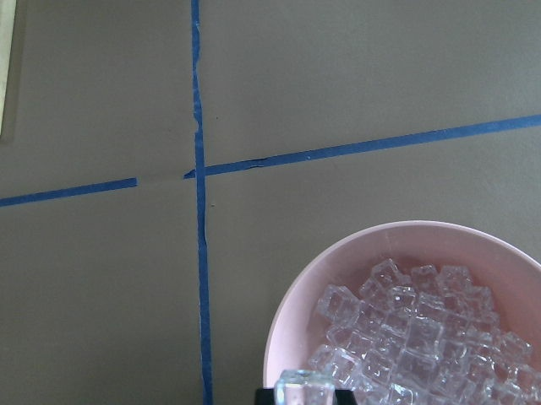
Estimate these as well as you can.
| the surface at 212,212 distance to camera | 396 millimetres |
| farther-by the surface at 368,34 vs the surface at 359,294 | 93 millimetres |
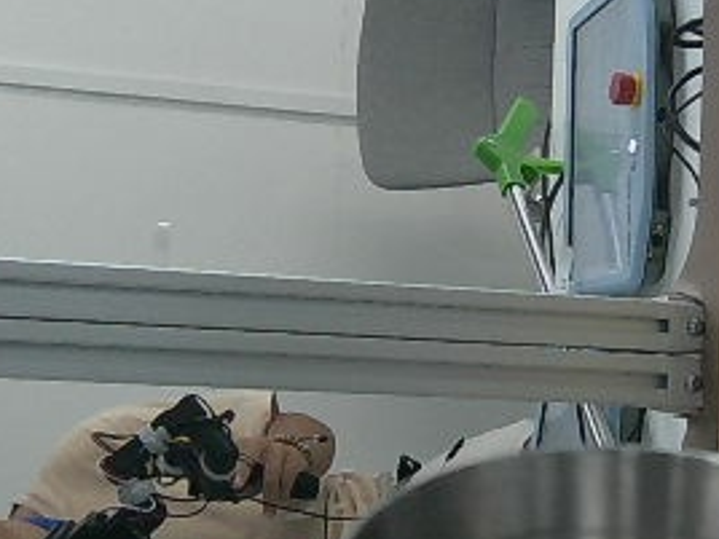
| the surface at 280,71 distance to camera | 2702 millimetres |
| farther-by the surface at 4,12 vs the surface at 406,301 | 1957 millimetres |
